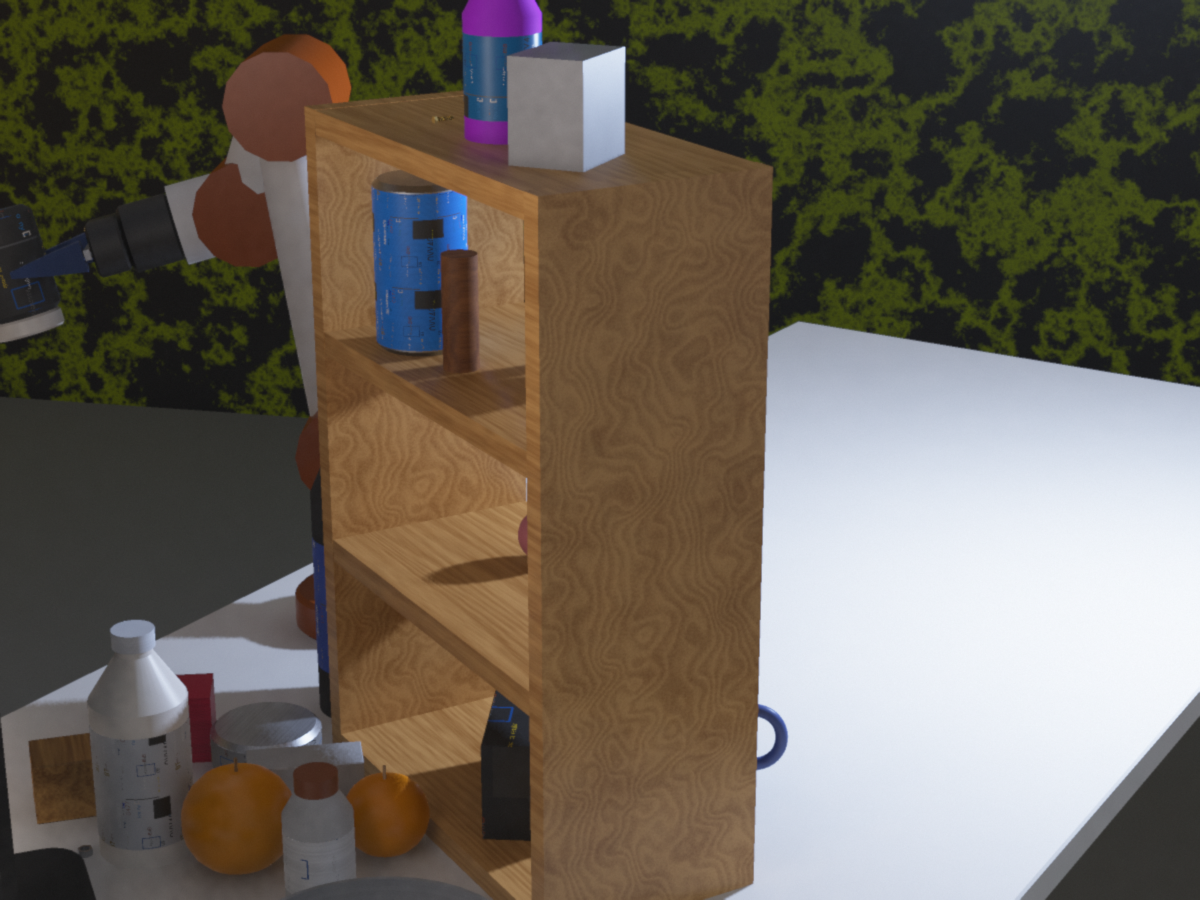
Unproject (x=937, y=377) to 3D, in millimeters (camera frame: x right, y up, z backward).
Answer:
(410, 88, -2643)

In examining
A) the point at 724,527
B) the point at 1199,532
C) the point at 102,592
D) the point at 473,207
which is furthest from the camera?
the point at 102,592

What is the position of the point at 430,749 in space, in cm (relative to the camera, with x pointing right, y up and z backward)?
(-13.0, -23.0, -167.2)

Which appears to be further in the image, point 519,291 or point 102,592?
point 102,592

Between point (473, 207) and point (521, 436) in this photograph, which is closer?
point (521, 436)

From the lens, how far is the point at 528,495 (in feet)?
4.415

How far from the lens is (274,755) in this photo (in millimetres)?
1601

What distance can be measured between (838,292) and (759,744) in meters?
3.189

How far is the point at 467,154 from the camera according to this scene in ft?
4.557

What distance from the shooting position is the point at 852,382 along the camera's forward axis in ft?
8.608

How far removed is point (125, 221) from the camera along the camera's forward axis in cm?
183.6

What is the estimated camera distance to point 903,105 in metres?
4.665

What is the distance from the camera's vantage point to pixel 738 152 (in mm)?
4773

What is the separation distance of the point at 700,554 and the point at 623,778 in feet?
0.517

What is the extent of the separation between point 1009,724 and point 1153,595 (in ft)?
1.053

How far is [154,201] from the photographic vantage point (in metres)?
1.847

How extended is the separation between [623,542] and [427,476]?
1.090 ft
